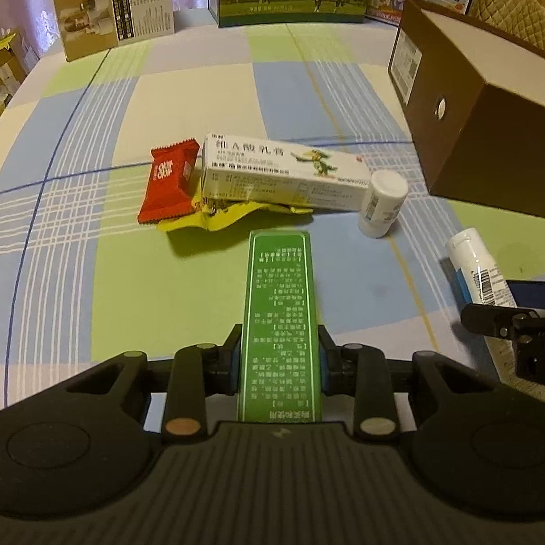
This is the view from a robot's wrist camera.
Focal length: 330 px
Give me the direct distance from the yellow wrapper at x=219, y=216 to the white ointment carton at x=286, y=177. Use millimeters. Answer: 52 mm.
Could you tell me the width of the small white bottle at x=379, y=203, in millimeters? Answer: 27 mm.
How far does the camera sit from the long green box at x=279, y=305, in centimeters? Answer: 13.7 cm.
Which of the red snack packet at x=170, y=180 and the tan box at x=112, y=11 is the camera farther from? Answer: The tan box.
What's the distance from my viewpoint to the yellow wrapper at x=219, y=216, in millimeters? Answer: 219 mm.
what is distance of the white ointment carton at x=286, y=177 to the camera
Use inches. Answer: 8.5 in.
